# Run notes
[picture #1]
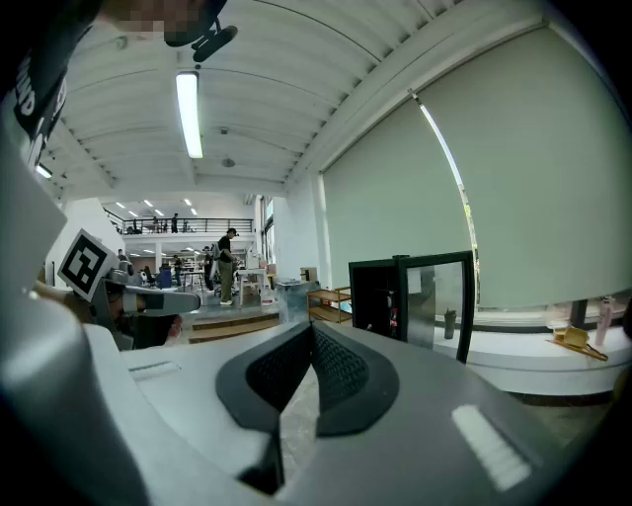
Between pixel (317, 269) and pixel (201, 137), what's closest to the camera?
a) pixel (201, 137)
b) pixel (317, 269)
a)
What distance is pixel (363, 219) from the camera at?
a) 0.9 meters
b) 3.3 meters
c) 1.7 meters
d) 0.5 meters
c)
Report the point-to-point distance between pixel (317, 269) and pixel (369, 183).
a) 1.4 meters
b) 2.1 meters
a)
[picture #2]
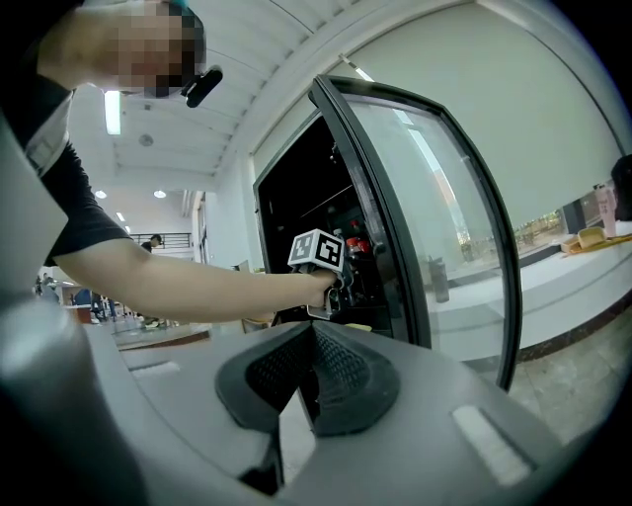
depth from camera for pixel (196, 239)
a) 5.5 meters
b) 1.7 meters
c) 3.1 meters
a)
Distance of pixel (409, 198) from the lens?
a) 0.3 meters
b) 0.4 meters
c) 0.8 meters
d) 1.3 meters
c)
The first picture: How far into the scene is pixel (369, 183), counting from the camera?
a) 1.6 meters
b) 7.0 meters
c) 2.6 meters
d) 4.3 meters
a)
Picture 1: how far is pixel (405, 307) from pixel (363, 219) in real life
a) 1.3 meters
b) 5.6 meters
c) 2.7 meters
a)
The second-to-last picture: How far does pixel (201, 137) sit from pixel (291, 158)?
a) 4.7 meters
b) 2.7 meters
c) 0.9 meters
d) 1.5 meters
d)
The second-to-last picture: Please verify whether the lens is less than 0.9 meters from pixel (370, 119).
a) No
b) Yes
a)
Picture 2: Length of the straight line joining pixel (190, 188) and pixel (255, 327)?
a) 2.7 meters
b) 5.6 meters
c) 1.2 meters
a)
